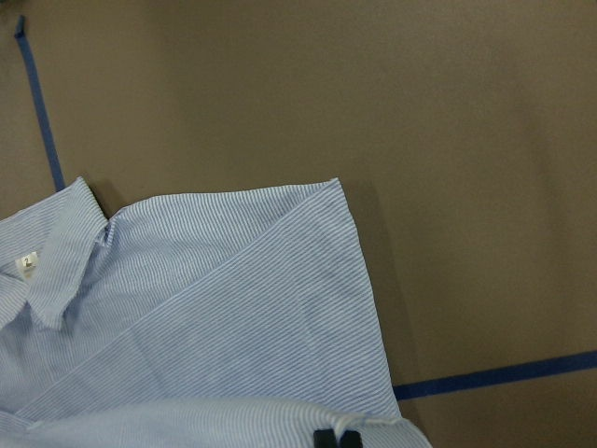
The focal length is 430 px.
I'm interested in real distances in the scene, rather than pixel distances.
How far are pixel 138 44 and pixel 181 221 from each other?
13.9 cm

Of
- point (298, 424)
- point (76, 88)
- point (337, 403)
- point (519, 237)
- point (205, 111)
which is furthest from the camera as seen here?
point (76, 88)

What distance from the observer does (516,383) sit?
0.852 ft

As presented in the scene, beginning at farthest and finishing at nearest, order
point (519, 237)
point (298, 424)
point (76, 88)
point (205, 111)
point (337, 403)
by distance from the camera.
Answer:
1. point (76, 88)
2. point (205, 111)
3. point (337, 403)
4. point (519, 237)
5. point (298, 424)

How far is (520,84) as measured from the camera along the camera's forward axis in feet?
0.838

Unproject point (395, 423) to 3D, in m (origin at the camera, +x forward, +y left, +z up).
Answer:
(0.206, -0.045, -0.096)

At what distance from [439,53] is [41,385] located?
0.397 meters

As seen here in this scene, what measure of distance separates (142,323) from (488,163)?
0.269m

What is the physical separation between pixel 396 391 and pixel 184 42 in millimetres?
285

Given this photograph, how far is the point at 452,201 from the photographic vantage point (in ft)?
0.876

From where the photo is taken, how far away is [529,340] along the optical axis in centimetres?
25.7

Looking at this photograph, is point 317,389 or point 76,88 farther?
point 76,88

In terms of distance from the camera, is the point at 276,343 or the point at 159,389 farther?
the point at 159,389

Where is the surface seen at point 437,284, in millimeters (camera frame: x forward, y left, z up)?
(271, -86, -39)

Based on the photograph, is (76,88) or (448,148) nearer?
(448,148)

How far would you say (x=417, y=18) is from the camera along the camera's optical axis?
27.0 centimetres

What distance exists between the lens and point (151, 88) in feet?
1.061

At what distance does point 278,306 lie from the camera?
0.980 ft

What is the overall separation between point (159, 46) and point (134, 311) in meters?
0.201

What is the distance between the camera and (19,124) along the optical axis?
0.359 meters

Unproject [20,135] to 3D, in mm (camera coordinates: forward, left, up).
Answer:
(358, 232, 72)

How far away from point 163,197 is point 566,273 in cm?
27.1

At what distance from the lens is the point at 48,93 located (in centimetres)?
35.0
